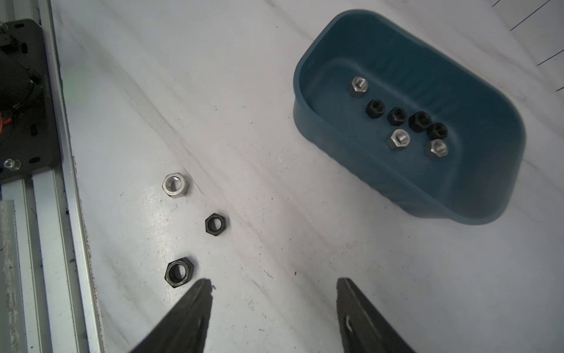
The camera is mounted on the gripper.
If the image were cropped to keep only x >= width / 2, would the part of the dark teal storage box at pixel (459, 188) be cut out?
No
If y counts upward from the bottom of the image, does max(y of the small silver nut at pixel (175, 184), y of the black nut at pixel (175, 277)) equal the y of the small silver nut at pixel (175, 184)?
Yes
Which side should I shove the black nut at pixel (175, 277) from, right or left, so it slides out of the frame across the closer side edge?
Right
